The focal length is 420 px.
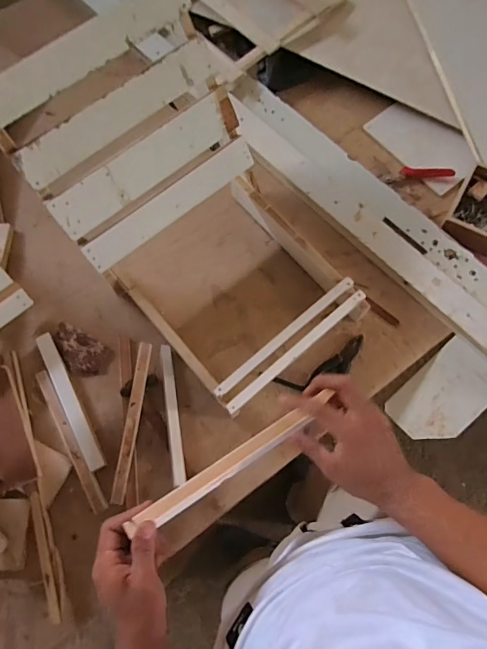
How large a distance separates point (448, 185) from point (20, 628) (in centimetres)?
104.9

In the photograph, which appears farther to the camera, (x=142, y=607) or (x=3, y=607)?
(x=3, y=607)

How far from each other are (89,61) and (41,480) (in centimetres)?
60.0

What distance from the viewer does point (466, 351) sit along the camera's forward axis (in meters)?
0.708

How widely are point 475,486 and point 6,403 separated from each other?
137.4 centimetres

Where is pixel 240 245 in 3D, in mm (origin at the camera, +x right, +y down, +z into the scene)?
(-6, -147, 798)

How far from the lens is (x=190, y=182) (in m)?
0.718

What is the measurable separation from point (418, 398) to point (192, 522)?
0.429 meters

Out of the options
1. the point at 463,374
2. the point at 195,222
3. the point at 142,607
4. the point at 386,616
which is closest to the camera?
the point at 386,616

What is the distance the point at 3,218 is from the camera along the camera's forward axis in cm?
81.1

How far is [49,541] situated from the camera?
1.999ft

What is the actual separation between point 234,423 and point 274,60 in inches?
29.07

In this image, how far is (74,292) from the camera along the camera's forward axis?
0.778 m

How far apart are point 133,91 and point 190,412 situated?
483mm

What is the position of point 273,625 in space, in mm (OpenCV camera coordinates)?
(29, 290, 386)

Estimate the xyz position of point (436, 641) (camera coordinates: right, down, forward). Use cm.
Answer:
(14.9, 24.5, 30.9)

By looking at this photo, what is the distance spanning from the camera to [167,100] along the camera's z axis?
2.114 ft

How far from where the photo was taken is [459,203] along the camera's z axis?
803 millimetres

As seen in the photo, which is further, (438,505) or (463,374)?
(463,374)

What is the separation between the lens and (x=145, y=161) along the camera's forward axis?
2.166 ft

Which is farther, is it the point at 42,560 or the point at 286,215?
the point at 286,215

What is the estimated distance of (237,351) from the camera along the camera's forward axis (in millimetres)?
725

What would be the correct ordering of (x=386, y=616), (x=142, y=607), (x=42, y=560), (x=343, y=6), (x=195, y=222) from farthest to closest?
(x=343, y=6)
(x=195, y=222)
(x=42, y=560)
(x=142, y=607)
(x=386, y=616)
